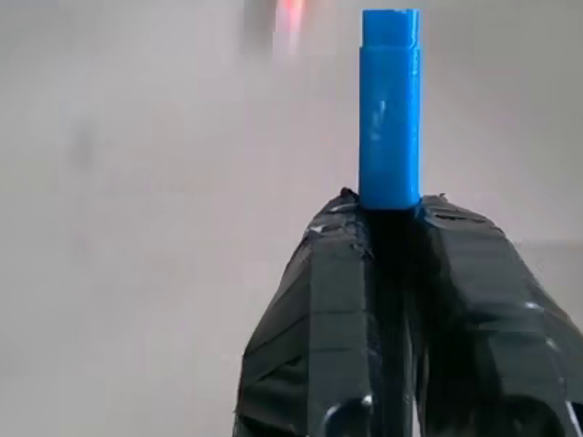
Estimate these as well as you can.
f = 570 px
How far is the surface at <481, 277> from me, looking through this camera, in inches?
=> 2.6 inches.
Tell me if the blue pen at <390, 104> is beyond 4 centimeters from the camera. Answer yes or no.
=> Yes.
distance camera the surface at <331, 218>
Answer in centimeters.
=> 9.0 centimeters.
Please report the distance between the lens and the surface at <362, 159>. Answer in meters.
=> 0.092 meters.
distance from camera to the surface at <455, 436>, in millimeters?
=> 67 millimeters.
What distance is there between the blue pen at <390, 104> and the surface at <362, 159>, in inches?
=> 0.4 inches.
